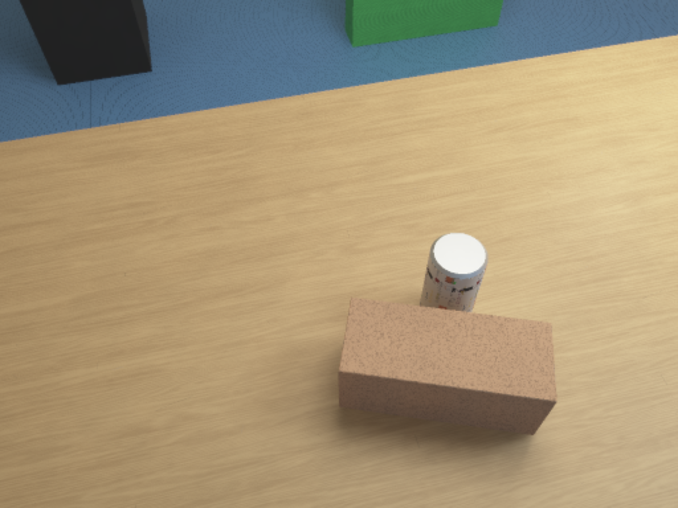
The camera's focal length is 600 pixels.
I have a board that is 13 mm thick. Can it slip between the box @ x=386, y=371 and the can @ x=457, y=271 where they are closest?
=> Yes
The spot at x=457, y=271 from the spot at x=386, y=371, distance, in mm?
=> 137 mm
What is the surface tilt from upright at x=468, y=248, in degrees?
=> 90 deg
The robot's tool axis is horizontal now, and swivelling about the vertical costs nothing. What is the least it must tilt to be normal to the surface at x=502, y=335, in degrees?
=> 90 deg
